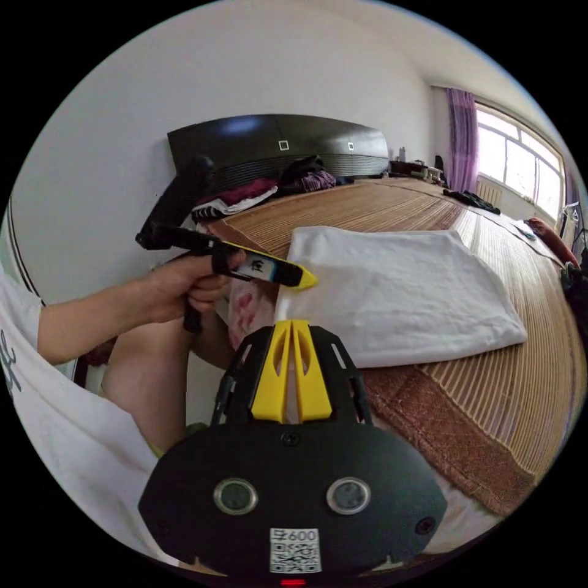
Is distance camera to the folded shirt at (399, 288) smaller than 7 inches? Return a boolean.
false
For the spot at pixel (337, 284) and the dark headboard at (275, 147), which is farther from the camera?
the dark headboard at (275, 147)
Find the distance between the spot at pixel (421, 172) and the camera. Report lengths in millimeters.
about 2094 millimeters
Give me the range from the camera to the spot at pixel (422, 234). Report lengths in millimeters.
about 450 millimeters
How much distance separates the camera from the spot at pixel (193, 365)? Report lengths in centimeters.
about 126.4 centimeters
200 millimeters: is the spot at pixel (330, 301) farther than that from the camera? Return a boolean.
true
